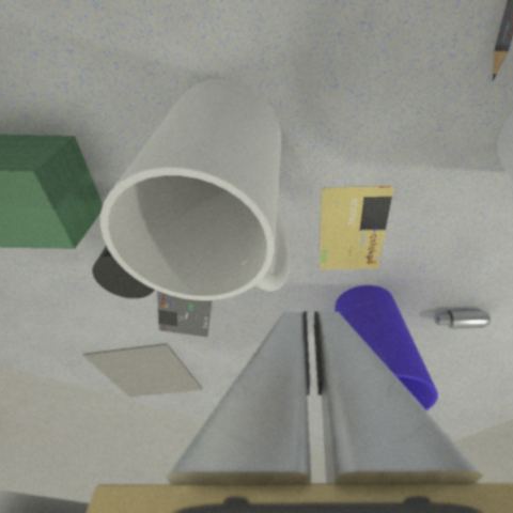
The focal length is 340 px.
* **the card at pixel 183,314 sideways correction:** Left by 4.7 inches
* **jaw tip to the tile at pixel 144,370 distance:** 15.3 inches
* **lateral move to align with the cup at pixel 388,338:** Right by 2.8 inches
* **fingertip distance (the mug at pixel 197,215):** 5.1 inches
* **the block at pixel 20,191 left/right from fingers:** Left by 6.6 inches
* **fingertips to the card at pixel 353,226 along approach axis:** 6.1 inches
